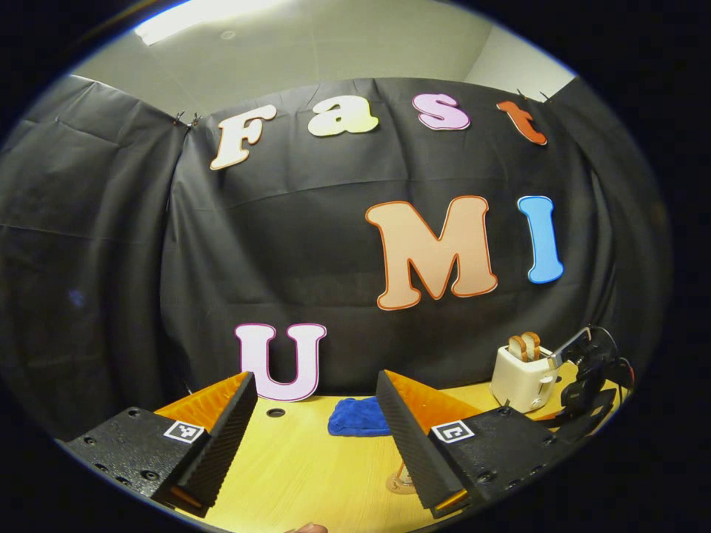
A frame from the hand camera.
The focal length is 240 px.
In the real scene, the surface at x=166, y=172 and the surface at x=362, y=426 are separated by 1133 mm, point to point.
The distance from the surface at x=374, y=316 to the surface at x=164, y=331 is 698 mm.
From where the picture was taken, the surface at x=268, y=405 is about 556 mm away.
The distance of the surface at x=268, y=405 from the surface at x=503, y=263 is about 831 mm.
